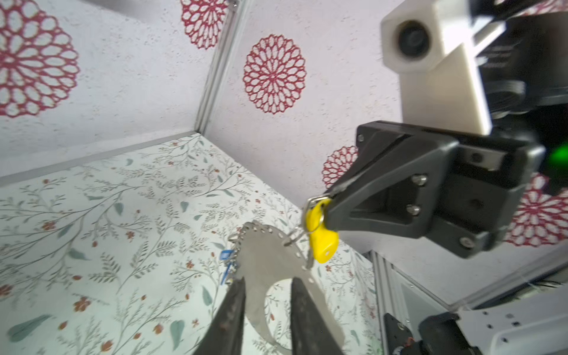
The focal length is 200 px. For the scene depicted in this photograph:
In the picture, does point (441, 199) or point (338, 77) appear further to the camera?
point (338, 77)

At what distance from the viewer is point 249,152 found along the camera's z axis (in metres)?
0.74

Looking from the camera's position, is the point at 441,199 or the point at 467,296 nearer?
the point at 441,199

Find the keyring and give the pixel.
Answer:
[267,258]

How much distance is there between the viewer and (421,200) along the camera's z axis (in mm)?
129

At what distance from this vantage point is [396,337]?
1.445ft

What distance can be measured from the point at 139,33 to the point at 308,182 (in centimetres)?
57.8

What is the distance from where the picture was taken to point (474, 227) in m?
0.12

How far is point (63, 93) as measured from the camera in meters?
0.36

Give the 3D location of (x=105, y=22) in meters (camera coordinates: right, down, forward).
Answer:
(-0.288, -0.258, 0.356)

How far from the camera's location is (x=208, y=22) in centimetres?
54.7

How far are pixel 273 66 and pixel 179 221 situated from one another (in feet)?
1.62

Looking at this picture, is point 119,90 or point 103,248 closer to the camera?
point 103,248

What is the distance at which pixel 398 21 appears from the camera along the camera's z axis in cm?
10.8

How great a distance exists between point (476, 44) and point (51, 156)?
0.61 m

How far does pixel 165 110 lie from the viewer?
59.1cm

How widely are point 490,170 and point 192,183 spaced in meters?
0.51

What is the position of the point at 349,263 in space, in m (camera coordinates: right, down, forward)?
(0.235, 0.236, 0.567)
